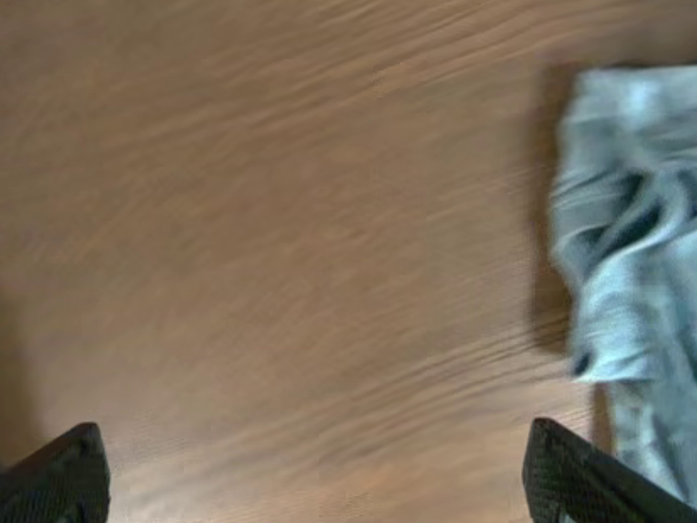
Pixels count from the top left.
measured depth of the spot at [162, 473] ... 29 centimetres.
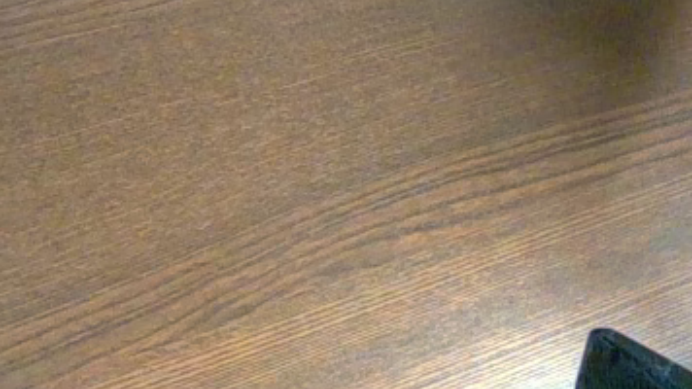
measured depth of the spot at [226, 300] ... 31 centimetres.
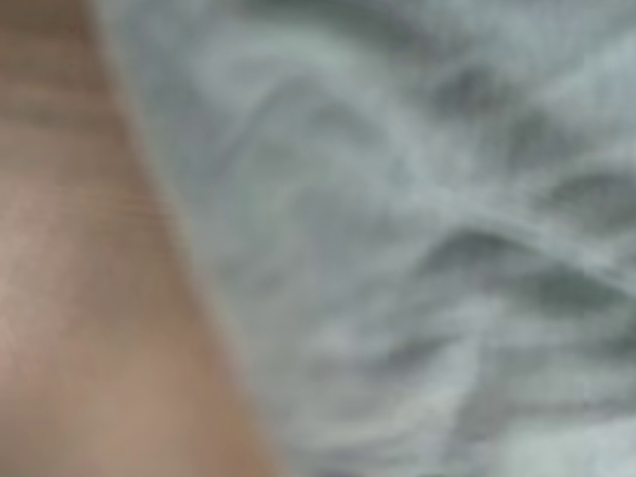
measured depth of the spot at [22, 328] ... 28 centimetres.
